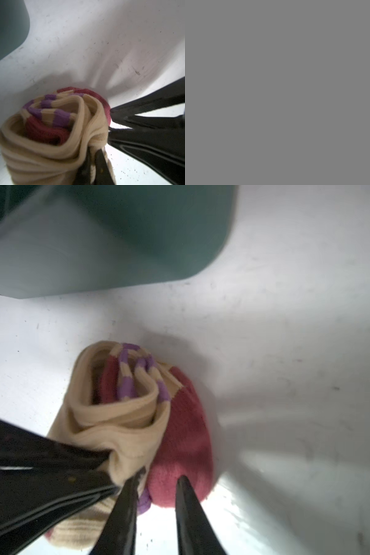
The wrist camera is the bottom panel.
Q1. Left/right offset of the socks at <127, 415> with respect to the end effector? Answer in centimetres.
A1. 1.1 cm to the left

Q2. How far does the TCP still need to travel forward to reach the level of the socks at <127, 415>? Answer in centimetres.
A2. 0.8 cm

